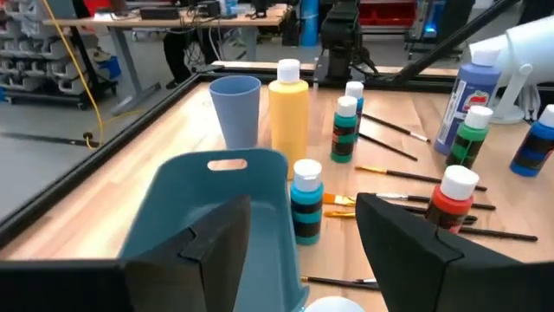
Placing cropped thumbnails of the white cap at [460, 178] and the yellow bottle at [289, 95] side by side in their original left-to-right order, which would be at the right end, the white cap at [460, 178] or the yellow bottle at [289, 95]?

The white cap

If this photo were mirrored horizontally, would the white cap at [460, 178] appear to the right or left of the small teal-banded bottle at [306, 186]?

Left

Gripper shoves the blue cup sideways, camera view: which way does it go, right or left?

Left

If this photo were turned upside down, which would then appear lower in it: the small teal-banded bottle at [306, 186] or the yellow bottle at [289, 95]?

The yellow bottle

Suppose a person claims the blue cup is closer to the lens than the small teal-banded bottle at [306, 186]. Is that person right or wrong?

Wrong

